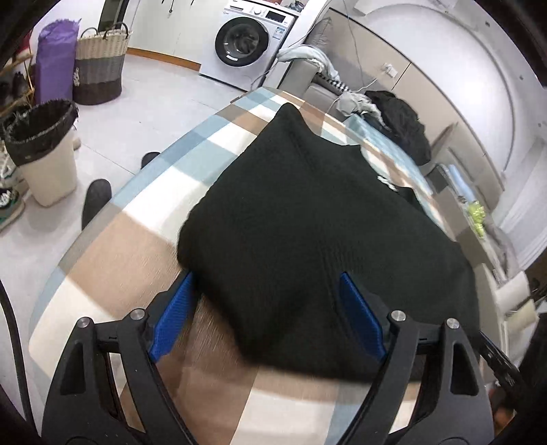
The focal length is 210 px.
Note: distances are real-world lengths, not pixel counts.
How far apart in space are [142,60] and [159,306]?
2890 millimetres

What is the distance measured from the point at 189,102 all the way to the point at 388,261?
5.339 ft

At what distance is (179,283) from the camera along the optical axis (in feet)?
0.33

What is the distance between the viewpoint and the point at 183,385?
0.270 ft

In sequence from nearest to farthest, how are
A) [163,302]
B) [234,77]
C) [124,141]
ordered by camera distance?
[163,302], [124,141], [234,77]

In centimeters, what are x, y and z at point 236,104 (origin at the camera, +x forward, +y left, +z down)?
(32.3, 5.2, -19.0)

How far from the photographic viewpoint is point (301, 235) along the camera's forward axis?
176 mm

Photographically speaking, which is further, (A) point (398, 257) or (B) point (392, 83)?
(B) point (392, 83)

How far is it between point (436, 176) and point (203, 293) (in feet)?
11.28

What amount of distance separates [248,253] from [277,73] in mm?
1957

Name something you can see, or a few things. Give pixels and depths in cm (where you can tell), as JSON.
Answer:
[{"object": "woven basket", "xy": [101, 65]}, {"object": "lined waste bin", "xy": [41, 154]}, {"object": "black knitted sweater", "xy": [308, 223], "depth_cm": 18.8}, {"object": "checked tablecloth", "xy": [120, 257], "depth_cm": 11.1}, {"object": "purple bag", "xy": [55, 58]}]

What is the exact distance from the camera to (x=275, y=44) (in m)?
1.47

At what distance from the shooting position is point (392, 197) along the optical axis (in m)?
0.33

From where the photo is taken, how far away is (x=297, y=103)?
0.46 metres

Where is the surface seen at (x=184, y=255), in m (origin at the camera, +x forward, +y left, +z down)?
(0.126, 0.053, 0.026)

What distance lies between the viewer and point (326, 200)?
8.79 inches

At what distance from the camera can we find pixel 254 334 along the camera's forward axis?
0.11 meters

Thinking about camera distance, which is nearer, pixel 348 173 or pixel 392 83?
pixel 348 173
